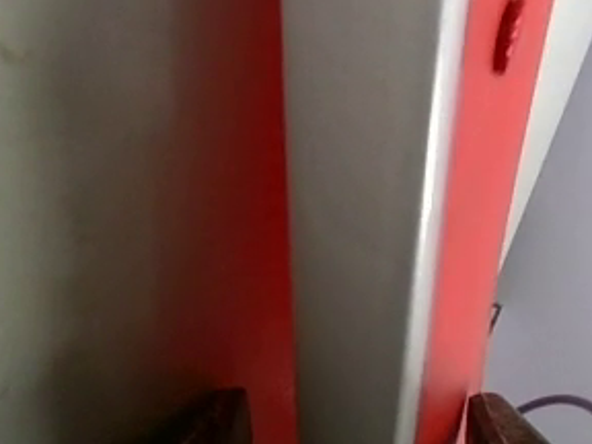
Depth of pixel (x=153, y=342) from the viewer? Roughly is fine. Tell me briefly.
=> Roughly 0.12 meters.
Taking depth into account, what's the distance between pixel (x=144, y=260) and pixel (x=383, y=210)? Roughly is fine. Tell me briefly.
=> ~0.04 meters
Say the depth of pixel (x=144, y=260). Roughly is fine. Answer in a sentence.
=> It's 0.11 meters away.
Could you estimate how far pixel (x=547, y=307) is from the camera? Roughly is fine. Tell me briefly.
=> Close to 0.67 meters.
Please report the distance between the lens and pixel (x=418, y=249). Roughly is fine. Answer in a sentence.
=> I'd say 0.08 meters.
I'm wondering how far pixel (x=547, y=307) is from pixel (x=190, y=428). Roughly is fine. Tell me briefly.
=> Close to 0.60 meters.
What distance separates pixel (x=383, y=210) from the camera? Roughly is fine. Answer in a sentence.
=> I'd say 0.08 meters.
